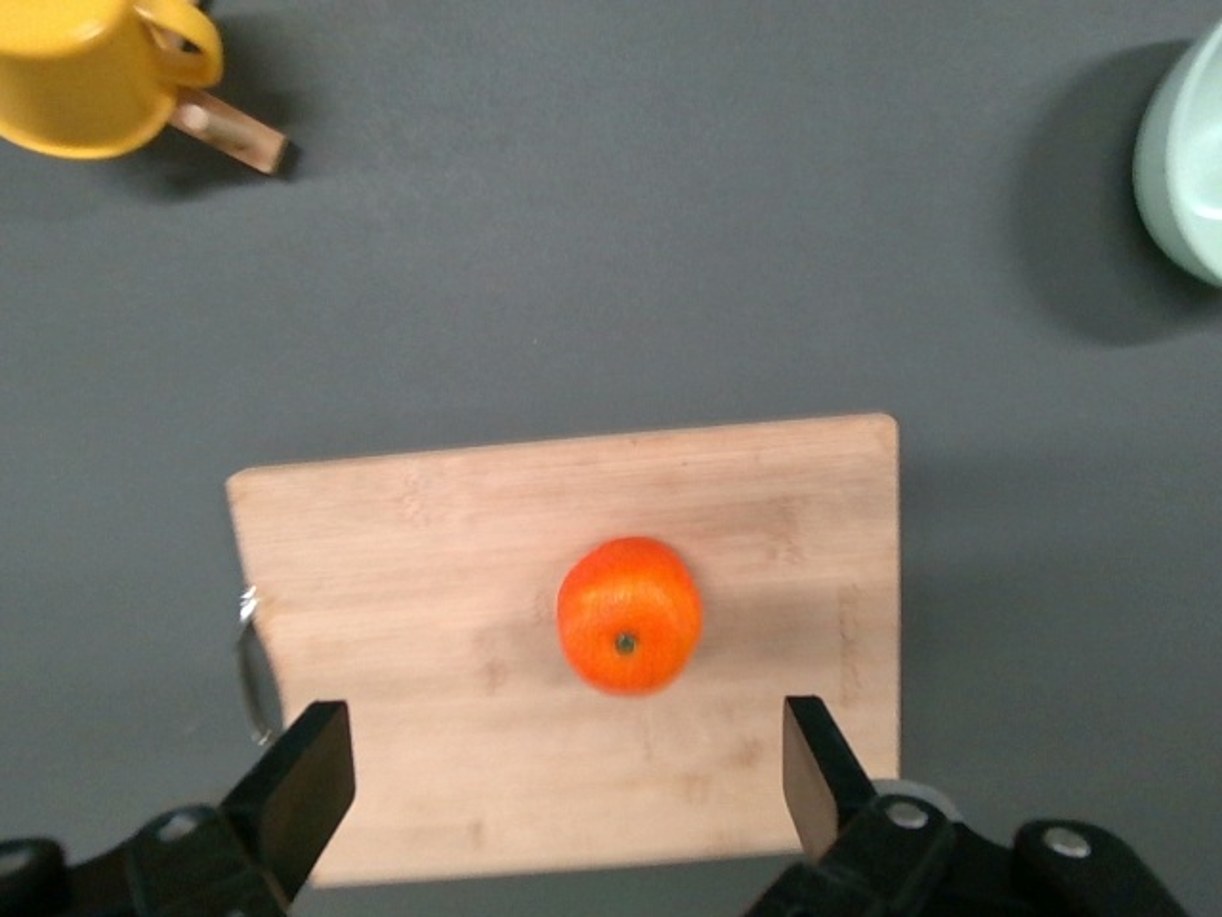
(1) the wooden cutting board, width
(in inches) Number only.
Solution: 12.8
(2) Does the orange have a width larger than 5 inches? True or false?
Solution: false
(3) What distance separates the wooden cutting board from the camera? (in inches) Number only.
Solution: 14.8
